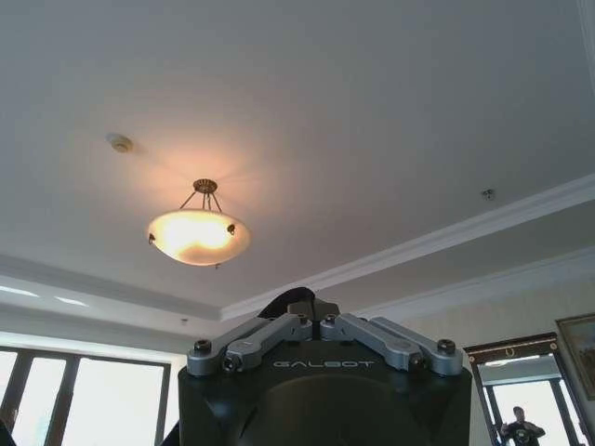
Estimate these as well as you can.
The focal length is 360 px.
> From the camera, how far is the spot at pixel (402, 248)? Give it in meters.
about 2.98 metres
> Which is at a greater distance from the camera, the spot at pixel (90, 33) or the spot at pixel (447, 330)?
the spot at pixel (447, 330)
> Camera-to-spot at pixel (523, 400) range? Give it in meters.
about 3.11 metres
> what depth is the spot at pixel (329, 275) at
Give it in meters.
about 3.36 metres
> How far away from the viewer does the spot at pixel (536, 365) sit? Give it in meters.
about 3.02 metres
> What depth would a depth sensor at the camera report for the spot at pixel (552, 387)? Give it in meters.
about 3.01 metres
